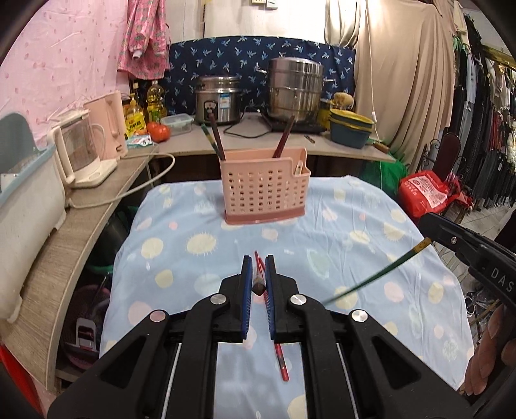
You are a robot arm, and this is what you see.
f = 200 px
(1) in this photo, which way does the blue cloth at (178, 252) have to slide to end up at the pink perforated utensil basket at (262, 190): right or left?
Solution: Right.
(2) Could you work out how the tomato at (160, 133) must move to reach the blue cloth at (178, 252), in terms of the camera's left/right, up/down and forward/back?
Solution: Right 26cm, down 41cm, back 37cm.
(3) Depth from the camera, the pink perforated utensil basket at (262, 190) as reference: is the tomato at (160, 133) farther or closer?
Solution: Farther.
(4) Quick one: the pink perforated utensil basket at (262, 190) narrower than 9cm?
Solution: No.
